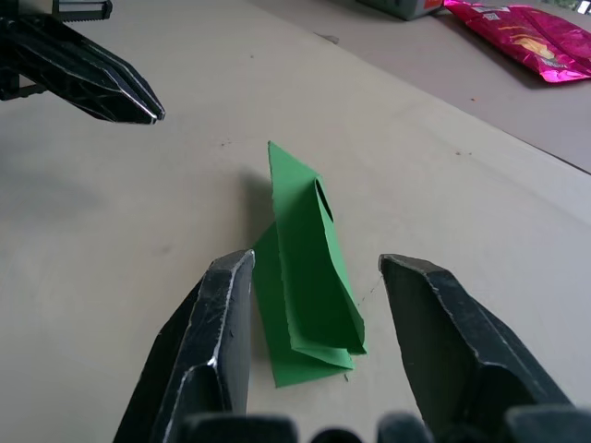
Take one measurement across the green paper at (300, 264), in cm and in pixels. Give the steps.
Actual span ≈ 11.9 cm
Edge pixels: (275, 145), (324, 376)
Span in pixels = √((324 − 275)² + (376 − 145)²) = 236 px
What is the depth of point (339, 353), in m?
0.148
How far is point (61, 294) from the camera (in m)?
0.169
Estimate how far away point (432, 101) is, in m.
0.284
